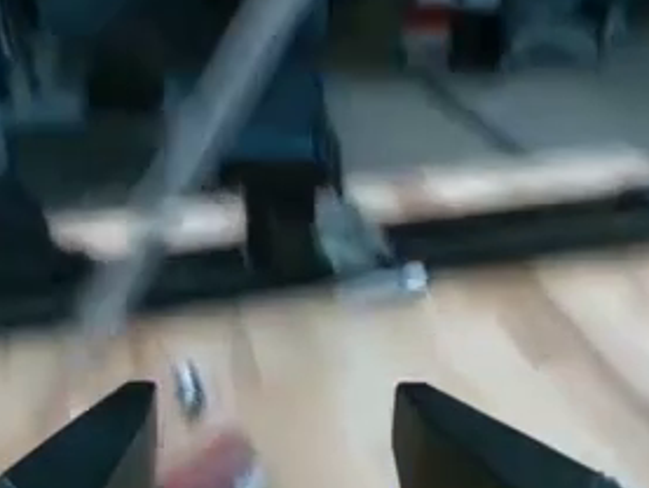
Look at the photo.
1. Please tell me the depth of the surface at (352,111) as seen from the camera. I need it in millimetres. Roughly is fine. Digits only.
3329
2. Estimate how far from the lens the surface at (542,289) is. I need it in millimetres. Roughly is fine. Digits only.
614
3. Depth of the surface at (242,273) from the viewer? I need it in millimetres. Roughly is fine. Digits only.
591
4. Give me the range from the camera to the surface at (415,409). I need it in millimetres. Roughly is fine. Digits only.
98
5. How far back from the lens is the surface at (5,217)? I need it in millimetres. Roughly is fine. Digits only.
506
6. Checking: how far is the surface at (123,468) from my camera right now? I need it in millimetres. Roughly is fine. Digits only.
76
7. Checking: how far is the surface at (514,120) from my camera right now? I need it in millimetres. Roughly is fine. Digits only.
3164
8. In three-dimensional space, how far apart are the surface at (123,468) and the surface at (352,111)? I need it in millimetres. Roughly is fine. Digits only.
3308
